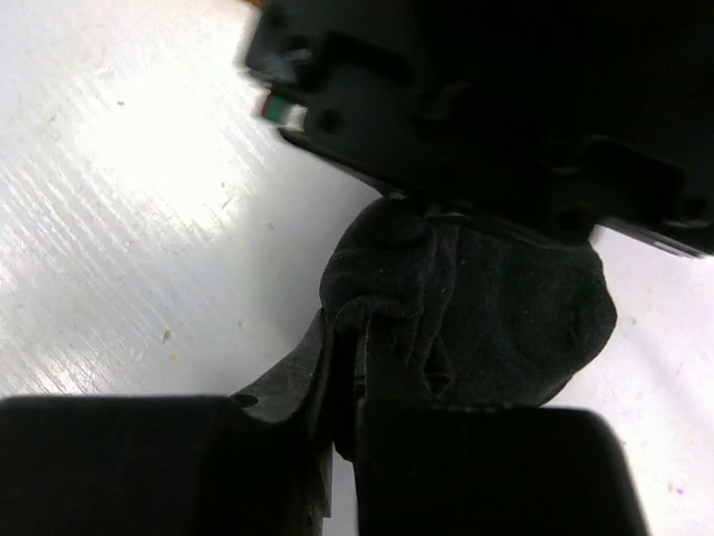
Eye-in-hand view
Checking: how far is pixel 206,285 from my camera right now?
A: 0.253 m
B: 0.749 m
C: 0.435 m
D: 0.147 m
D
Checking: how far is pixel 58,278 from my camera right now?
A: 0.065 m
B: 0.550 m
C: 0.133 m
D: 0.270 m
C
Checking: how far is pixel 307,189 from my camera right now?
A: 0.163 m
B: 0.355 m
C: 0.075 m
D: 0.034 m
A
Checking: how far is pixel 437,299 from my camera right now?
A: 0.111 m
B: 0.157 m
B
Checking: how far is pixel 175,172 from my camera right now?
A: 0.148 m
B: 0.081 m
A
Checking: how far is pixel 401,259 from my camera right now?
A: 0.030 m
B: 0.143 m
C: 0.014 m
D: 0.066 m
B
